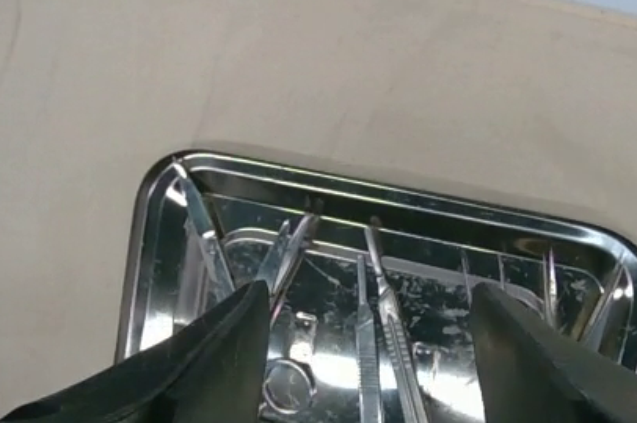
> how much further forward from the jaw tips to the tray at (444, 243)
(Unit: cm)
About 9.0 cm
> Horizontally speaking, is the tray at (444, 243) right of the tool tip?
Yes
